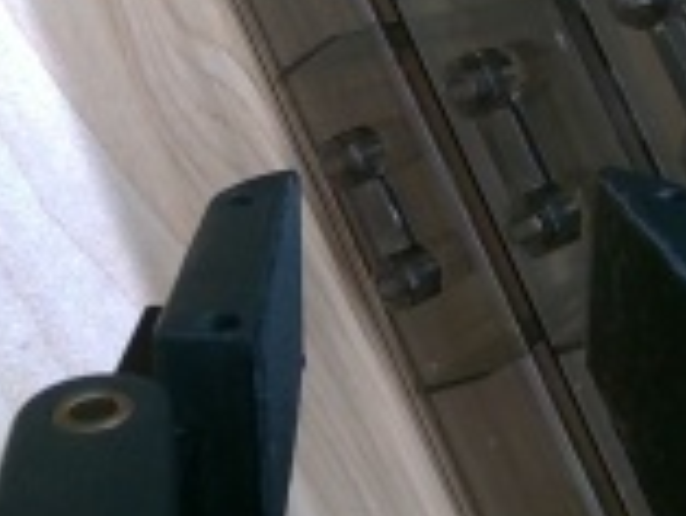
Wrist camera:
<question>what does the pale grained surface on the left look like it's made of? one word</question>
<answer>Wood</answer>
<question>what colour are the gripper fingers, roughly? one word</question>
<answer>Black</answer>
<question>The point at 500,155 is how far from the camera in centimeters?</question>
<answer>about 16.3 centimetres</answer>
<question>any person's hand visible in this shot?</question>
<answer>No, there's no hand in view.</answer>
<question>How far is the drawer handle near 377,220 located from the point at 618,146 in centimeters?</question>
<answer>about 5.1 centimetres</answer>
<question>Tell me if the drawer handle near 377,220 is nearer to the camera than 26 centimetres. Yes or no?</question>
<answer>yes</answer>
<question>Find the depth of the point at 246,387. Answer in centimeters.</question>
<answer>about 7.0 centimetres</answer>
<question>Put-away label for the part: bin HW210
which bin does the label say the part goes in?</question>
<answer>The part goes in bin HW210.</answer>
